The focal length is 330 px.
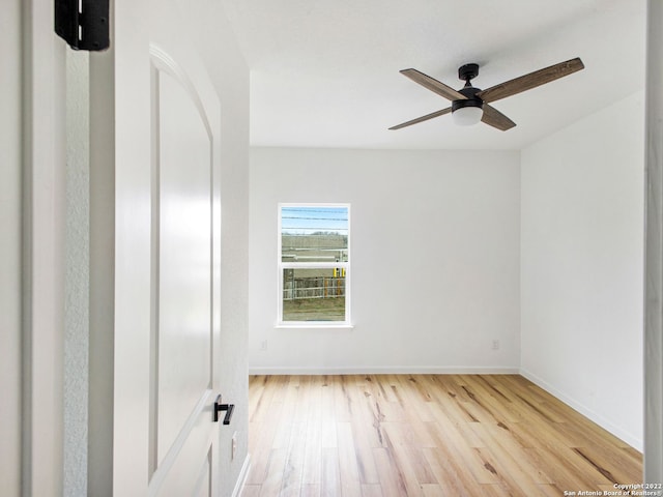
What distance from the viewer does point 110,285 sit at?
18.1 inches

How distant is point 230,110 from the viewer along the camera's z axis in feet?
5.58

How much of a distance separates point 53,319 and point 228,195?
4.33 feet

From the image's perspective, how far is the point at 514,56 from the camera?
196cm

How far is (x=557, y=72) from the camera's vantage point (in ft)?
5.08

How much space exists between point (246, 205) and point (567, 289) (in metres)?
3.06

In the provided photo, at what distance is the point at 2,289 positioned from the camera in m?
0.34

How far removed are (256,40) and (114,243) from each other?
1.80m

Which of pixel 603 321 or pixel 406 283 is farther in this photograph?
pixel 406 283

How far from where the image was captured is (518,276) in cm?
391

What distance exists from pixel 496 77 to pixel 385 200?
1.85m

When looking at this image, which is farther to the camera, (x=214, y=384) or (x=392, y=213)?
(x=392, y=213)

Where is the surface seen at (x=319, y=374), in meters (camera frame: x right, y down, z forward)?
(-0.14, 1.47, 3.83)

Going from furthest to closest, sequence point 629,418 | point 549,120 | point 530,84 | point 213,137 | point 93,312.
point 549,120
point 629,418
point 530,84
point 213,137
point 93,312

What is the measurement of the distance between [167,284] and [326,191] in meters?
3.26

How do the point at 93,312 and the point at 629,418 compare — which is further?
the point at 629,418

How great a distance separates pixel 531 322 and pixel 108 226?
422 centimetres

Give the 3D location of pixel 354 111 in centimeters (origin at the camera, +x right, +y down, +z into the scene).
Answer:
(20, -118, 282)

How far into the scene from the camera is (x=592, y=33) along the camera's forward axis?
5.74 feet

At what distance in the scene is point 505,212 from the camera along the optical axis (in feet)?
12.8

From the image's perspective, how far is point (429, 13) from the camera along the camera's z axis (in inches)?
63.4

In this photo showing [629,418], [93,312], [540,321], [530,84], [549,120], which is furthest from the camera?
[540,321]

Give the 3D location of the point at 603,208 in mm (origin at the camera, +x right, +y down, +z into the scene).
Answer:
(2246, -329, 2713)
